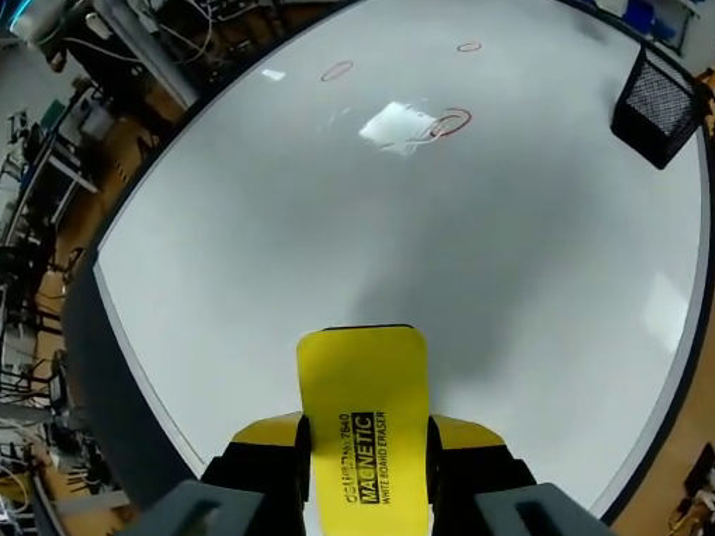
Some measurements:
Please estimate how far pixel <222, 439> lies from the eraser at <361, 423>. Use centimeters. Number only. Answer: 15
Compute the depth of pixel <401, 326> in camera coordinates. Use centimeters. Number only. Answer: 10
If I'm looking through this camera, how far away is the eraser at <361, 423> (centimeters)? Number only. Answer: 9
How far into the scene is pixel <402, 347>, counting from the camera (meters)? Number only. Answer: 0.10
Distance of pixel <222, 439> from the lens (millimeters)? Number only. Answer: 175
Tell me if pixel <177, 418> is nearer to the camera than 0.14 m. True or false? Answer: False.
